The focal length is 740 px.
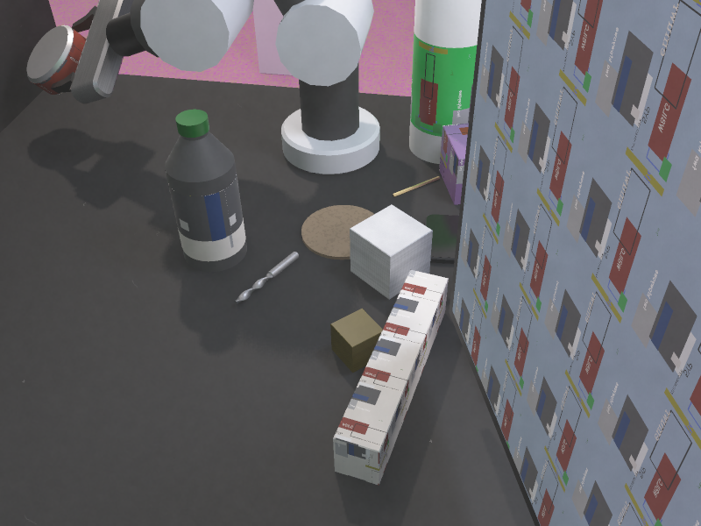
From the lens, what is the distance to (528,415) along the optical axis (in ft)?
1.514

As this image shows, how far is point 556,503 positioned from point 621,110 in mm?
244

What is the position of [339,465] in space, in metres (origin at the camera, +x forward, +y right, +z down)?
(0.589, -0.009, 0.162)

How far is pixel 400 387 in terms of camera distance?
0.602m

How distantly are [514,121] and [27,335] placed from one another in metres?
0.526

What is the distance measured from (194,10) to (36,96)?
44.0 centimetres

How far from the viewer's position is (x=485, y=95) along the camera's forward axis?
0.461 metres

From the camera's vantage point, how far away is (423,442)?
61.7cm

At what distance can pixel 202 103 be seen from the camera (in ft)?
3.440

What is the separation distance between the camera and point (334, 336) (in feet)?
2.220

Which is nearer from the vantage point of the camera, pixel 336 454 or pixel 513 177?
pixel 513 177

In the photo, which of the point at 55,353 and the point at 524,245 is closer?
the point at 524,245

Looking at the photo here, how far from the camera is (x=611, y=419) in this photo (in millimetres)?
349

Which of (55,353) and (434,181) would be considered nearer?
(55,353)

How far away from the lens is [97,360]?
69.0 cm

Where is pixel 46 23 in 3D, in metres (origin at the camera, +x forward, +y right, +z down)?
(1.072, -0.443, -0.349)

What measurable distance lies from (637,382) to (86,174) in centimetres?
77.1
